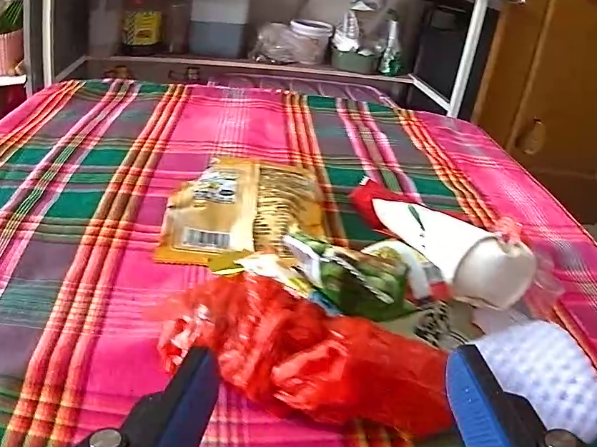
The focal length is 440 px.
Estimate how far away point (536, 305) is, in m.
0.268
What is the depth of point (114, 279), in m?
0.222
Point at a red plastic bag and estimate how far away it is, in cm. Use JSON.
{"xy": [279, 348], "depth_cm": 15.2}
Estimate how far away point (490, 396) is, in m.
0.089
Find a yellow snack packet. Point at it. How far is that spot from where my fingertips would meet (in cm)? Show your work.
Where the fingertips would meet: at (329, 352), depth: about 13.1 cm
Yellow snack packet: at (239, 206), depth: about 27.5 cm
Ahead = object depth - fingertip depth = 27.5 - 13.1 = 14.4 cm
Right of the fingertips: about -5.8 cm
Down from the fingertips: about -5.5 cm
Straight-line distance = sqrt(ahead^2 + right^2 + down^2) = sqrt(14.4^2 + (-5.8)^2 + (-5.5)^2) = 16.5 cm
